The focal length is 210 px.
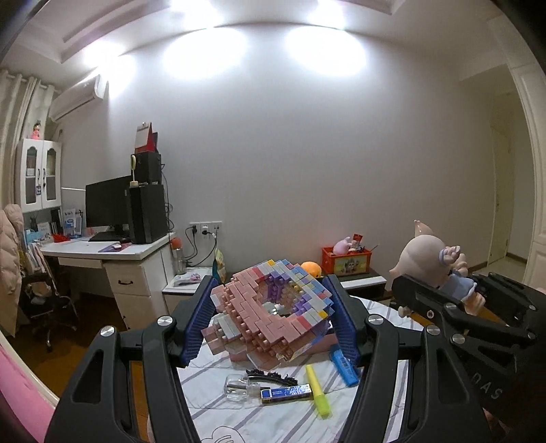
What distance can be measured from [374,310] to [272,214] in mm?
1116

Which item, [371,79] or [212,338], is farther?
[371,79]

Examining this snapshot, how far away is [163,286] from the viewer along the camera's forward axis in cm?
119.3

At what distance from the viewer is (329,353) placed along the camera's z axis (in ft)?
1.118

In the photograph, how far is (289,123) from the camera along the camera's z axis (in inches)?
55.40

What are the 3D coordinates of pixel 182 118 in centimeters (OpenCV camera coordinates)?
(-64.8, -80.4, 135.8)

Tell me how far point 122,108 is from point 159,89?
1.296 ft

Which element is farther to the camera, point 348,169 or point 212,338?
point 348,169

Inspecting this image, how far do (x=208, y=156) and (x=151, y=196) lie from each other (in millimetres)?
496

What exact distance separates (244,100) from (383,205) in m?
1.373

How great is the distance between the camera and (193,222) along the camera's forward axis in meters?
1.493

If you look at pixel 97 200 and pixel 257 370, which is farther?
pixel 97 200

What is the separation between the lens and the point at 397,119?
1423mm

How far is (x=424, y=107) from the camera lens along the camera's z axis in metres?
1.399

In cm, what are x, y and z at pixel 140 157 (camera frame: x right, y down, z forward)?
(-81.9, -42.6, 111.7)

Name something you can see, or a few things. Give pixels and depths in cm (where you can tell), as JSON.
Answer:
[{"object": "bed", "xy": [273, 423]}, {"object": "brick model", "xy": [270, 307]}, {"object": "yellow marker", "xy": [319, 395], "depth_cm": 22.8}]

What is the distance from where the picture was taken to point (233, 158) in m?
1.430

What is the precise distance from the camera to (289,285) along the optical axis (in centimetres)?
10.1
